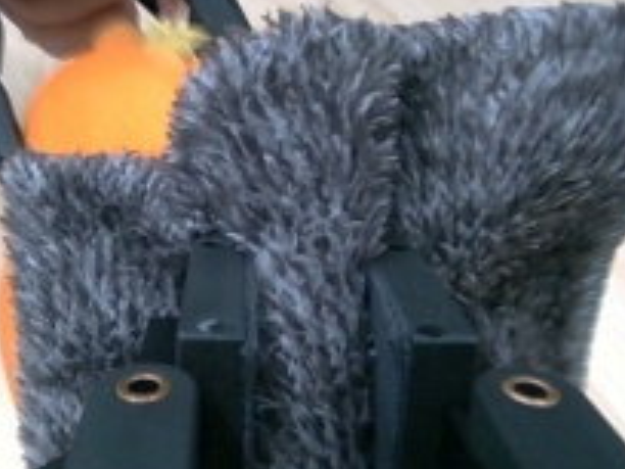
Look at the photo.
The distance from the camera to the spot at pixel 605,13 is 9.4 cm.
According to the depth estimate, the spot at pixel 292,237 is 8.7 cm from the camera.
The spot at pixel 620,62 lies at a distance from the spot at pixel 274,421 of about 6.7 cm.
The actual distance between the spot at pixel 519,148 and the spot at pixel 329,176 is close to 2.7 cm.
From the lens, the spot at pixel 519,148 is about 9.3 cm away.
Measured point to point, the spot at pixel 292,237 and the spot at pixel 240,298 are 1.3 cm apart.
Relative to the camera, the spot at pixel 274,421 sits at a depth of 8.5 cm.
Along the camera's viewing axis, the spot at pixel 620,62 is 9.5 cm out.
